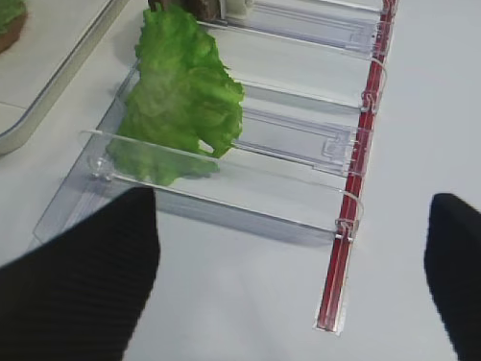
What's the remaining forward stroke to the lettuce at x=182, y=94 in m?
=> about 0.168 metres
Is the red strip at x=360, y=180 sitting left or right of the fingertips?
=> right
Does the lettuce at x=182, y=94 sit on the left-hand side of the gripper in this picture? (yes/no)
=> yes
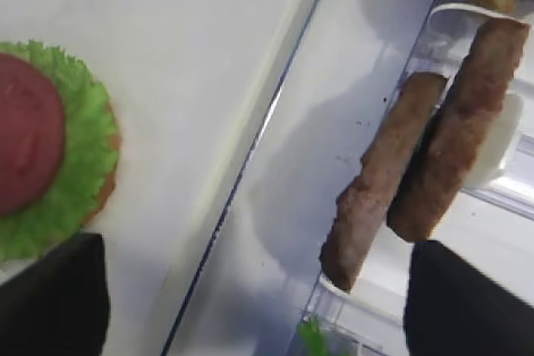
What's the remaining forward stroke to the patties in m?
=> about 0.059 metres
Is the patties sitting left or right of the fingertips?
=> right
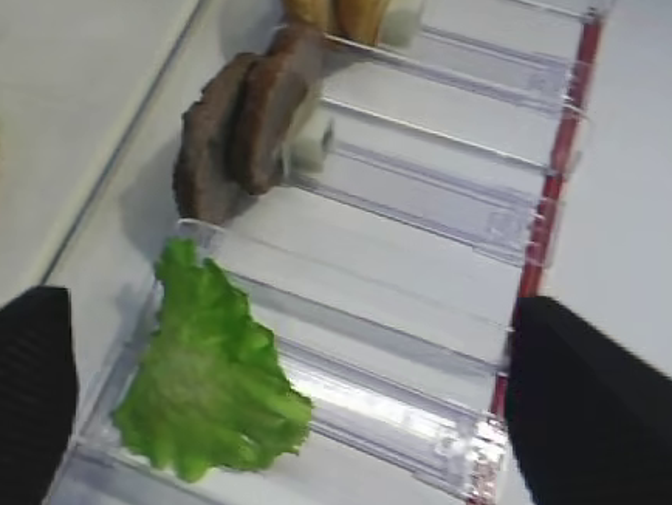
What's the remaining forward stroke to the lettuce at x=209, y=378 in m?
=> about 0.150 metres
Is the lettuce at x=209, y=378 sitting left or right of the fingertips?
=> left
